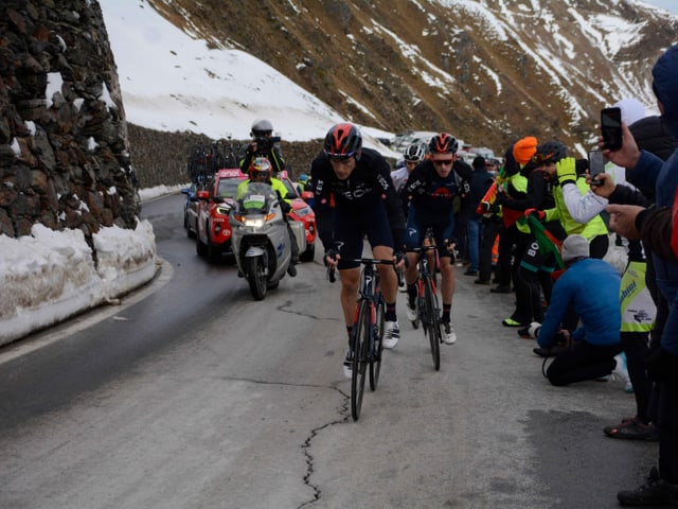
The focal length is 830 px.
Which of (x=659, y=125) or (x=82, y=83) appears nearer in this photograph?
(x=659, y=125)

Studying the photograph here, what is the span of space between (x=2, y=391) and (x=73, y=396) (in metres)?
0.57

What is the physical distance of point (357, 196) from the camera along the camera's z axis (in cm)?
718

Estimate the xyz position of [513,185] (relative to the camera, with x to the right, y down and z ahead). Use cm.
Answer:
(227, -91, 1086)

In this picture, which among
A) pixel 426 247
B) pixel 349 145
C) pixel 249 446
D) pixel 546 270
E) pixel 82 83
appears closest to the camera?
pixel 249 446

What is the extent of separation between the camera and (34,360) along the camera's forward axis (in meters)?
7.59

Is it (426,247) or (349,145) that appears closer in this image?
(349,145)

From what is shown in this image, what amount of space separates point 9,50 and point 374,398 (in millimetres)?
6441

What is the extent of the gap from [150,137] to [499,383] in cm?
3632

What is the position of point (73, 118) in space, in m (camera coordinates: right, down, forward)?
(-3.72, -1.91, 11.68)

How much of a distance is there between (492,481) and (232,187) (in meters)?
12.8

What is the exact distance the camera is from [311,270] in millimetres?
14992

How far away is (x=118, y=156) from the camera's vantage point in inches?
535

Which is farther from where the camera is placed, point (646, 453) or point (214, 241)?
point (214, 241)

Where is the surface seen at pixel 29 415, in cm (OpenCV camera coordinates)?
(-222, 115, 595)

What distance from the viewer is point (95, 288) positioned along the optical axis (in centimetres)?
1050

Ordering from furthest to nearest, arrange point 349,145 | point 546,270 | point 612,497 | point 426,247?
1. point 546,270
2. point 426,247
3. point 349,145
4. point 612,497

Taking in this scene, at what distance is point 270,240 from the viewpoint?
39.0ft

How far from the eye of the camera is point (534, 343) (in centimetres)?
898

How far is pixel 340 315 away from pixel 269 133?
17.5ft

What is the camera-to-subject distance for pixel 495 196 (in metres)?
11.2

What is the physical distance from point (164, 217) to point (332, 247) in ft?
62.7

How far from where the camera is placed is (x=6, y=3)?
1005cm
